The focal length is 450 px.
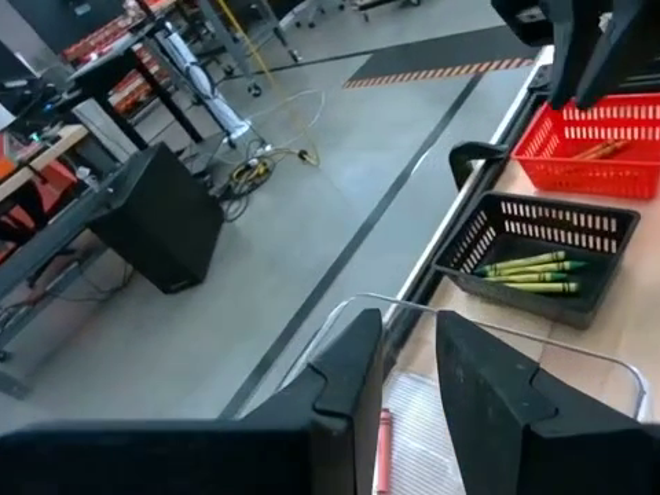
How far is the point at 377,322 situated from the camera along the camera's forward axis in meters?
0.097

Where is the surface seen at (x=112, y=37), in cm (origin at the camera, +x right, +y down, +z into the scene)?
(-136.3, -132.2, 292.8)

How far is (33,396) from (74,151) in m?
1.303

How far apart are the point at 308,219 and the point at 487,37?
1.714 metres

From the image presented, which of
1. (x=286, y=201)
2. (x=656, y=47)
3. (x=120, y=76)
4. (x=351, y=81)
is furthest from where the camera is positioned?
(x=351, y=81)

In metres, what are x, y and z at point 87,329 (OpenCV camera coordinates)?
(-1.385, 0.471, 2.673)

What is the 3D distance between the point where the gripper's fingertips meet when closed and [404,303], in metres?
0.346

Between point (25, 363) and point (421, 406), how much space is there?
9.991ft

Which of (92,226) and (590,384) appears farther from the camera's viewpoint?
(92,226)

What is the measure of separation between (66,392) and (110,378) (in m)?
0.300

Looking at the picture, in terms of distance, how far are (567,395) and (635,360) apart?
0.341 meters

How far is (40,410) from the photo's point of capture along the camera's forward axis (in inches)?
91.51

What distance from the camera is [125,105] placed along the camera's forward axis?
416.2 centimetres

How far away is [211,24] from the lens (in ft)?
13.355

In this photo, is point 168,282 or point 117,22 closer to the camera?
point 168,282

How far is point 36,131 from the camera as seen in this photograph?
2590mm

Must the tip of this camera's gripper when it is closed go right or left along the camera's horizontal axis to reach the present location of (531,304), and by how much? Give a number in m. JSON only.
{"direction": "right", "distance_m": 0.156}

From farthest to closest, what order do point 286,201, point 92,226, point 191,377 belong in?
1. point 286,201
2. point 92,226
3. point 191,377

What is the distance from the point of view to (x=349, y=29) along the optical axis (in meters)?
4.278

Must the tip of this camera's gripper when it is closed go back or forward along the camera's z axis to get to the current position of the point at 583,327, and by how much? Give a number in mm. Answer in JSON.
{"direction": "forward", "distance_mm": 253}

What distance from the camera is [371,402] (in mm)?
68

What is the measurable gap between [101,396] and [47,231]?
34.85 inches

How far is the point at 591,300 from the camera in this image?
33.7 cm

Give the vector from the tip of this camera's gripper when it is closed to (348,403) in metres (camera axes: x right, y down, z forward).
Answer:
(-0.017, 0.002, -0.047)

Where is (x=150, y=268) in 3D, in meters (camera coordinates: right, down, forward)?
(-0.897, 0.108, 2.329)

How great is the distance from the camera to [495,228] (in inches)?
18.66

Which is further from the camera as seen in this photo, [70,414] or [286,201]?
[286,201]
